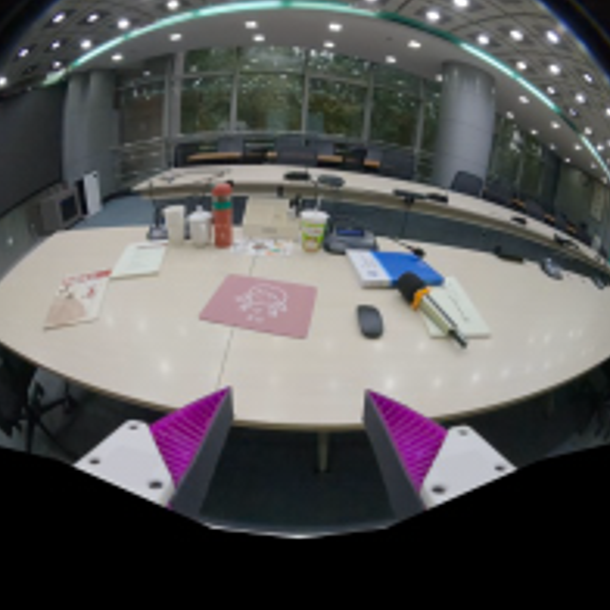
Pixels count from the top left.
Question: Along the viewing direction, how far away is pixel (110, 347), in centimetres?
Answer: 49.9 centimetres

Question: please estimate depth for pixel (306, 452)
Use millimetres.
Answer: 1110 millimetres

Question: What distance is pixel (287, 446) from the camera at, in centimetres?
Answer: 113.0 centimetres

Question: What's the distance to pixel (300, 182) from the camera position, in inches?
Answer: 74.4 inches

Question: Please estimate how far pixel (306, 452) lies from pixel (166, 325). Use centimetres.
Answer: 88.2 centimetres

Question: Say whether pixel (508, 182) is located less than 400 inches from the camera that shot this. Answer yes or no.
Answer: yes

